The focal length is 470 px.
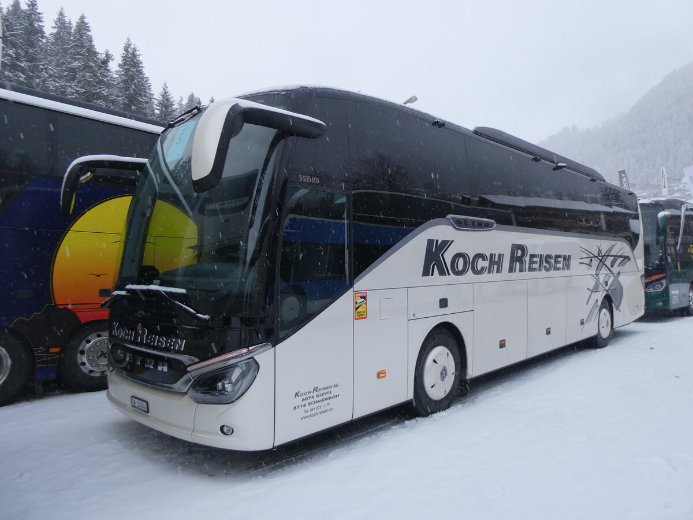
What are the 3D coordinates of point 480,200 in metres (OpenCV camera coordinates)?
(1.87, -0.84, 6.56)

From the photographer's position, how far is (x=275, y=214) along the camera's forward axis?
3.94m

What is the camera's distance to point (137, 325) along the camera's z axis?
435 centimetres

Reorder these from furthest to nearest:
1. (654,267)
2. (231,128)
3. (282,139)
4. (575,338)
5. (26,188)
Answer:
(654,267), (575,338), (26,188), (282,139), (231,128)

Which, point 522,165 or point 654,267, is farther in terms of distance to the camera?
point 654,267

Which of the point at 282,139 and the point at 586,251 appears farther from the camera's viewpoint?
the point at 586,251

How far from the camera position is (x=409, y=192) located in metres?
5.39

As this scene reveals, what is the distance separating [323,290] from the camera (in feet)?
14.2

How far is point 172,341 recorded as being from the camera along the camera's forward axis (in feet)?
13.1

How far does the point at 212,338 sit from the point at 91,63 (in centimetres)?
4491

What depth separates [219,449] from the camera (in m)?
4.84

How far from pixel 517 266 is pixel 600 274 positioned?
4.07 metres

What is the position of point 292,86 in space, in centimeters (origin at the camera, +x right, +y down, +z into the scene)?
(-51, -164, 443)

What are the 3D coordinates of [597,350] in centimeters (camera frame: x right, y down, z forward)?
(538, 194, 1003)

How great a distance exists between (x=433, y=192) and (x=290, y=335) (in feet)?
9.11

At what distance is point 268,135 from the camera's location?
4.04m

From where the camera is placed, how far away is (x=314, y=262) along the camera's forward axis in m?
4.27

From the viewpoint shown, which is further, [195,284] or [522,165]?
[522,165]

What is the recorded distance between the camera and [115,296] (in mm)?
4602

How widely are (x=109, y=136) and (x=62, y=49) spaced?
4709 cm

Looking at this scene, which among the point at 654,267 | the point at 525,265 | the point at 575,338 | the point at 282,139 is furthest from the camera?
the point at 654,267

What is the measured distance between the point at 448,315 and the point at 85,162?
4553 millimetres

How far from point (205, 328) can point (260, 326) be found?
438mm
